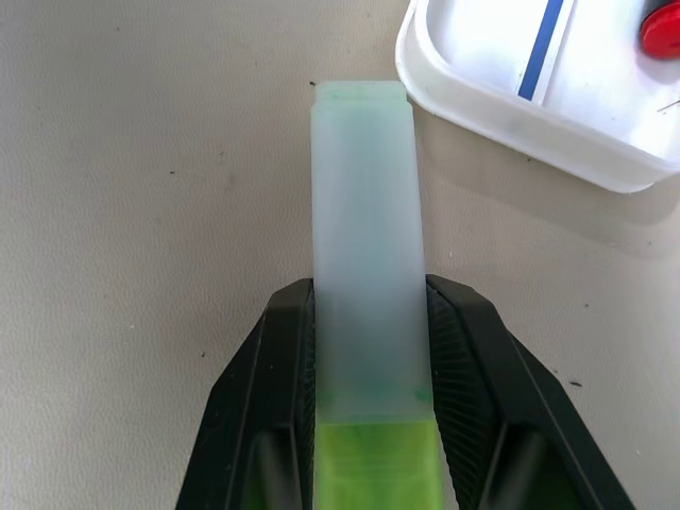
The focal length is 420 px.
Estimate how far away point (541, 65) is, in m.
0.119
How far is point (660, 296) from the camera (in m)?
0.116
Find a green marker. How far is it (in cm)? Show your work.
Position in the image: (376, 425)
Opposite edges: (315, 296), (425, 295)
Size in the image = sqrt((425 - 315)^2 + (296 - 295)^2) = 110 px
Actual size ≈ 2.3 cm
Distance = focal length * actual size / size in the image = 420 * 2.3 / 110 = 8.8 cm
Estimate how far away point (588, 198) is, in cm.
11.7
